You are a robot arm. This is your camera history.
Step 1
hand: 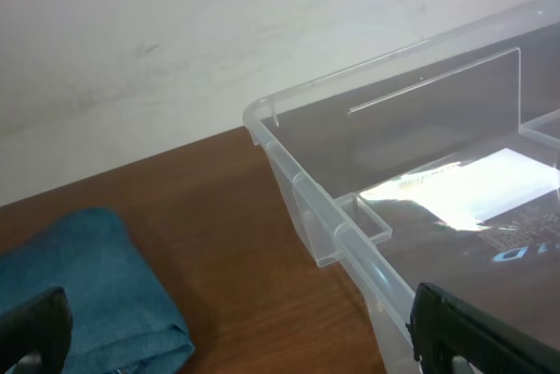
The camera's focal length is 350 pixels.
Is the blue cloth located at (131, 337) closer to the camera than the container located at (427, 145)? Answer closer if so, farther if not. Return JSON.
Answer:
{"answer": "closer"}
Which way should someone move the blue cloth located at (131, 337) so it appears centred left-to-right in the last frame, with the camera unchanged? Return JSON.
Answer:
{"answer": "right"}
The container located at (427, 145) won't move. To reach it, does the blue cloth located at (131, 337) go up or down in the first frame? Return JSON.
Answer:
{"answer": "up"}
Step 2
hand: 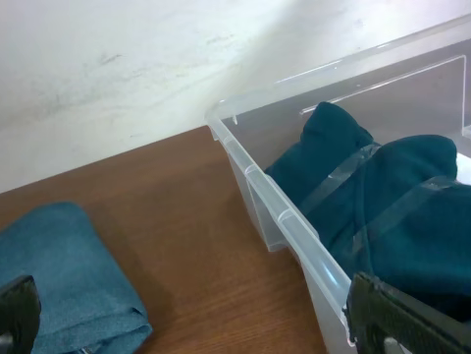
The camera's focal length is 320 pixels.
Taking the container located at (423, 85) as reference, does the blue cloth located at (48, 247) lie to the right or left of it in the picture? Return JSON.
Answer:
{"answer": "left"}
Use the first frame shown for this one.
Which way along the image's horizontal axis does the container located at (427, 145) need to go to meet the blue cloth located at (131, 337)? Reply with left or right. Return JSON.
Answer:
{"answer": "left"}
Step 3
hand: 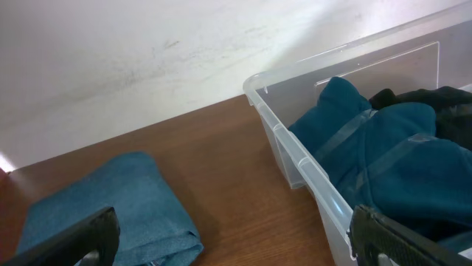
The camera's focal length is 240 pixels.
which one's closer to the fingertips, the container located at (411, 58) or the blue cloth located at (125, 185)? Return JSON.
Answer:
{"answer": "blue cloth"}
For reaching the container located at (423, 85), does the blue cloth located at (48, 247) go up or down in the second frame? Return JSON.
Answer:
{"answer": "up"}
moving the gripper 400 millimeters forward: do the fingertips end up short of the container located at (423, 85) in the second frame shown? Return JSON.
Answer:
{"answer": false}
